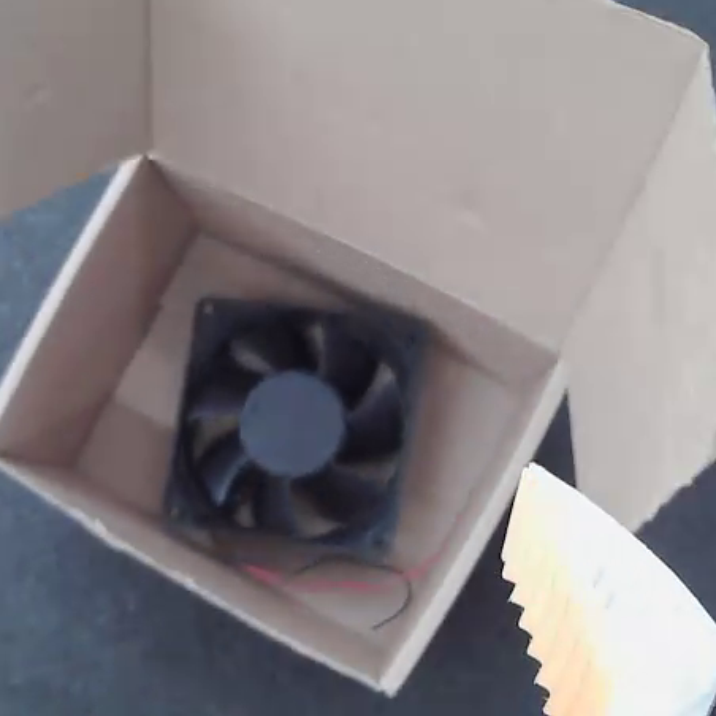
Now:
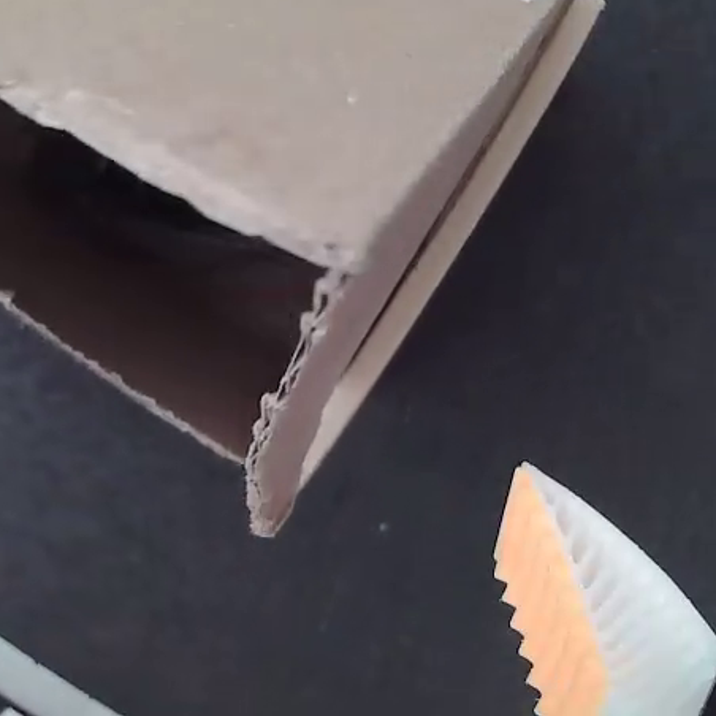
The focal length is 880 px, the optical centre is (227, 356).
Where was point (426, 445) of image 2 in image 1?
[446, 689]
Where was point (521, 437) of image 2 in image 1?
[514, 678]
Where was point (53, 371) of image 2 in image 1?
[159, 641]
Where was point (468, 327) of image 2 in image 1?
[478, 605]
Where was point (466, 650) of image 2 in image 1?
out of view
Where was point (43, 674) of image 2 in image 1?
out of view
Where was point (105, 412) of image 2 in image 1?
[200, 673]
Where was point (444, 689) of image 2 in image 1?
out of view
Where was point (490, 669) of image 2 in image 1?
out of view
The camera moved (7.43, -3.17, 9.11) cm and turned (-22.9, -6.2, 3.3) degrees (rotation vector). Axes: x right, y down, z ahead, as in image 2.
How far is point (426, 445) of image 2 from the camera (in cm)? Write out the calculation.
Same point in image 1: (446, 689)
Lens distortion: too large to triangulate
Depth ≈ 26.4 cm
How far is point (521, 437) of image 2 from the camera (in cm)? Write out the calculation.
Same point in image 1: (514, 678)
Lens distortion: too large to triangulate
Depth ≈ 25.4 cm
